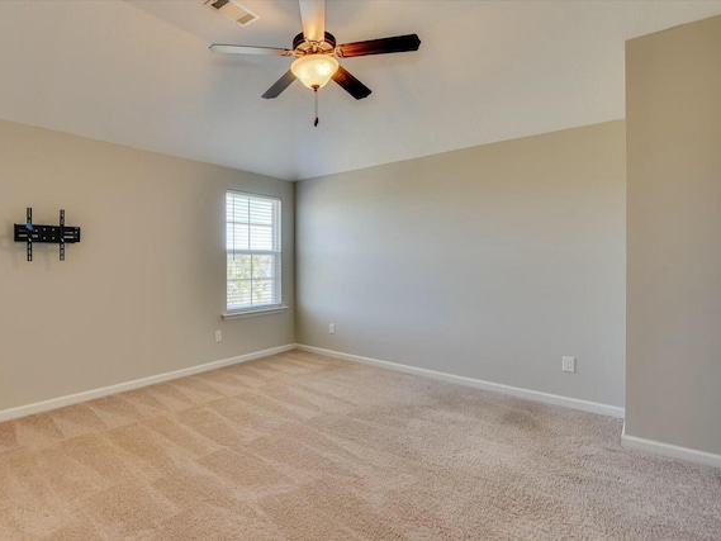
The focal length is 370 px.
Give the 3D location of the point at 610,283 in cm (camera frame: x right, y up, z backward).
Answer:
(205, -10, -295)

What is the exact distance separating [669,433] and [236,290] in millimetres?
4386

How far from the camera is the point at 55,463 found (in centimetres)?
244

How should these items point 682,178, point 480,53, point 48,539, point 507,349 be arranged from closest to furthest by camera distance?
point 48,539
point 682,178
point 480,53
point 507,349

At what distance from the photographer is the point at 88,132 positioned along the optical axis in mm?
3439

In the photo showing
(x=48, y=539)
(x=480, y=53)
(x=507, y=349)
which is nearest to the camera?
(x=48, y=539)

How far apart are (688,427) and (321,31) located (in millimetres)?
3294

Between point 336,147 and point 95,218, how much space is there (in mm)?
2530

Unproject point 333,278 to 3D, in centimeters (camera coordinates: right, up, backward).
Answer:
(-34, -10, -493)

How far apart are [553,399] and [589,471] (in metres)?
1.11

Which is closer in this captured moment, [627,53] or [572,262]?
[627,53]

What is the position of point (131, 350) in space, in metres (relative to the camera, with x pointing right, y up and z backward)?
(-2.27, -0.79, -3.82)

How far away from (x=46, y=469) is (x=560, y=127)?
175 inches

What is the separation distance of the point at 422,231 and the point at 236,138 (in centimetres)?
231

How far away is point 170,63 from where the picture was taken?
3.18 metres

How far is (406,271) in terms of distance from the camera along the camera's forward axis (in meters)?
4.22

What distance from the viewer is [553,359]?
3249 millimetres

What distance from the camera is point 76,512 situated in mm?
1950

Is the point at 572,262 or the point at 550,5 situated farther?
the point at 572,262

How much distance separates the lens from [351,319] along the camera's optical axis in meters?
4.74

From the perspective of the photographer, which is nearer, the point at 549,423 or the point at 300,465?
the point at 300,465

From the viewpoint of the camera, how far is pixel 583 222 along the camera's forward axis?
3.06m

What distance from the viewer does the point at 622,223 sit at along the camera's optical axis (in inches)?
113
